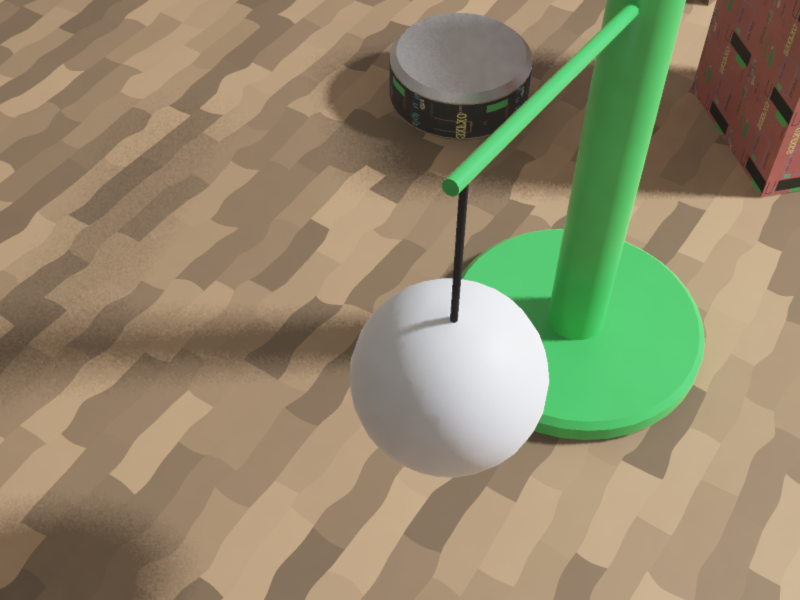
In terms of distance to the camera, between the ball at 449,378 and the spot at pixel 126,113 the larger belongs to the spot at pixel 126,113.
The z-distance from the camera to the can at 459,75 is 59.9 centimetres.
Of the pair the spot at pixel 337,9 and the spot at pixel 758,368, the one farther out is the spot at pixel 337,9.
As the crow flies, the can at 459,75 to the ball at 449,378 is 32.2 centimetres.
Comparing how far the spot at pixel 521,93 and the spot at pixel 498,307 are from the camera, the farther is the spot at pixel 521,93.
